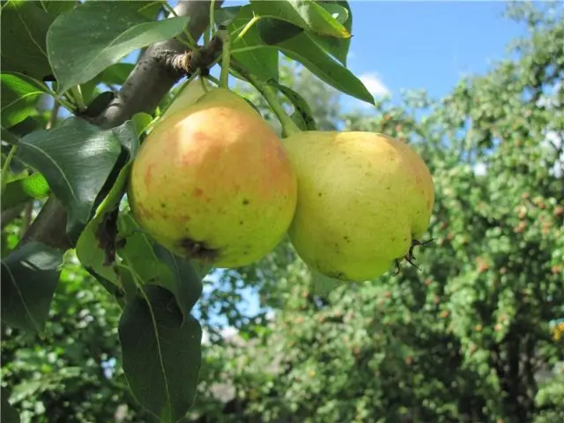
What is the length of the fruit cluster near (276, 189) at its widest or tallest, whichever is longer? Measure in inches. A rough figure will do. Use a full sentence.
The span of the fruit cluster near (276, 189) along its longest direction is 5 inches.
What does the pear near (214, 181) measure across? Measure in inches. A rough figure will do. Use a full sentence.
The true width of the pear near (214, 181) is 3 inches.
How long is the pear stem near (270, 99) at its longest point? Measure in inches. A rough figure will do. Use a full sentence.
The longest visible dimension of the pear stem near (270, 99) is 2 inches.
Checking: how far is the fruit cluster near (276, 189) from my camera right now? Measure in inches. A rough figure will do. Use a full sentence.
From where the picture was taken, the fruit cluster near (276, 189) is about 16 inches away.
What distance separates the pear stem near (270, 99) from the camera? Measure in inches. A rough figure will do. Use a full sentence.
From the viewpoint of this photo, the pear stem near (270, 99) is 20 inches away.
